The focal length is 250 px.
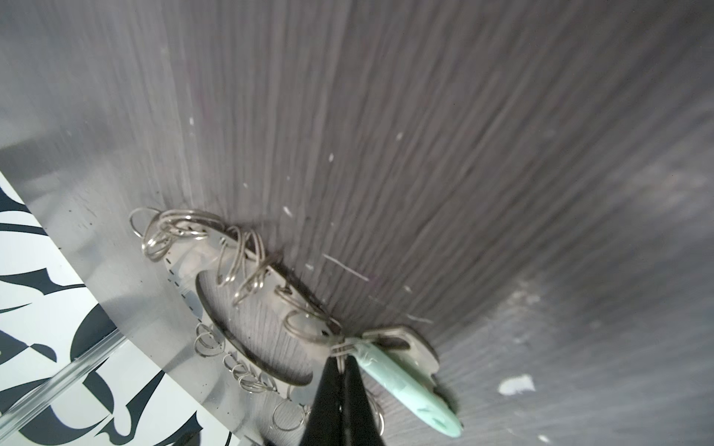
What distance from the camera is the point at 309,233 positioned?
80 millimetres

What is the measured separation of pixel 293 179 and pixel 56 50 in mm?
116

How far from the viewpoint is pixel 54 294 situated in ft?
1.61

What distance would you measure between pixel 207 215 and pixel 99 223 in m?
0.17

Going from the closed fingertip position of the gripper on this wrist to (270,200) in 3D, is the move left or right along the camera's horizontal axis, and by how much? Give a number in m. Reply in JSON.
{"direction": "left", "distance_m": 0.022}

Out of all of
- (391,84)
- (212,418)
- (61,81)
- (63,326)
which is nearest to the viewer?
(391,84)

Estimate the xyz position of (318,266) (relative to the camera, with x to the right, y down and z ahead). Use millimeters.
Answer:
(-8, 13, 86)

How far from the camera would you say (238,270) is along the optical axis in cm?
10.8

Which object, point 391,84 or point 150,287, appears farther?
point 150,287

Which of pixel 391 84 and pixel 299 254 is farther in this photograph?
pixel 299 254

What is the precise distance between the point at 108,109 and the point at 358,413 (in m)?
0.14

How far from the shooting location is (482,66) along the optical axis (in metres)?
0.04

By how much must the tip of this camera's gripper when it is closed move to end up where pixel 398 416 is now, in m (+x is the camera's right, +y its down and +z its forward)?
(0.027, 0.031, 0.020)

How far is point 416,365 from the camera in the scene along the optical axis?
8.6 centimetres

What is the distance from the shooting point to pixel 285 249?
9.1 cm

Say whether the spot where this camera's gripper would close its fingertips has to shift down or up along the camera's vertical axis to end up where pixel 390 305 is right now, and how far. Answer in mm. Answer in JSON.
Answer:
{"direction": "up", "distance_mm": 27}

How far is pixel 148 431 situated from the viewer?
60.2 centimetres

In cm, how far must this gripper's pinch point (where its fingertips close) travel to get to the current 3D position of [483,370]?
4.9

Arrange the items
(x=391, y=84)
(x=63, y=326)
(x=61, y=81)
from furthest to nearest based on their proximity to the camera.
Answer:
(x=63, y=326) → (x=61, y=81) → (x=391, y=84)

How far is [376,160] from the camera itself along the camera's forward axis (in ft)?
0.18

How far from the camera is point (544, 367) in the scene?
6.1 cm

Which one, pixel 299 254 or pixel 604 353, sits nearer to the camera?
pixel 604 353

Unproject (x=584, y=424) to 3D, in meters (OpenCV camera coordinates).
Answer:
(0.063, 0.048, 0.064)

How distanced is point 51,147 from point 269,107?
0.20m

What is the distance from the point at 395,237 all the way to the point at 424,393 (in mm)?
59

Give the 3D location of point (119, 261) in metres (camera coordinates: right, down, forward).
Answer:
(-0.212, 0.032, 0.240)
